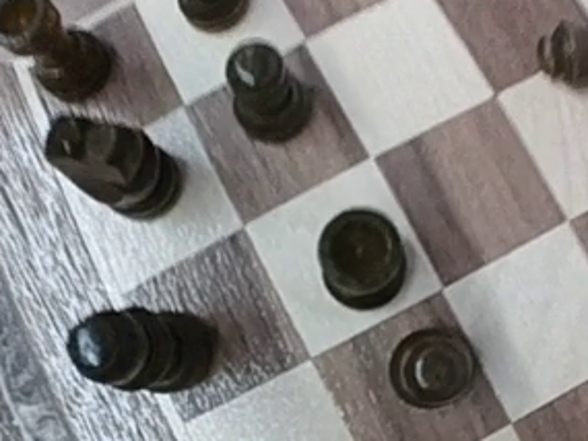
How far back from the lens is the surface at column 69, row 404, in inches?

~5.7 in

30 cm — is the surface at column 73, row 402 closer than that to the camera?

Yes

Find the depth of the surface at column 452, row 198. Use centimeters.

~14.2 cm

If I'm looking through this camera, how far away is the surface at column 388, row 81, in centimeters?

~14.8 cm

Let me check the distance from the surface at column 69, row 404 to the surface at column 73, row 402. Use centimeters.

~0.1 cm

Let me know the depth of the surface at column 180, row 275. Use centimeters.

~14.7 cm

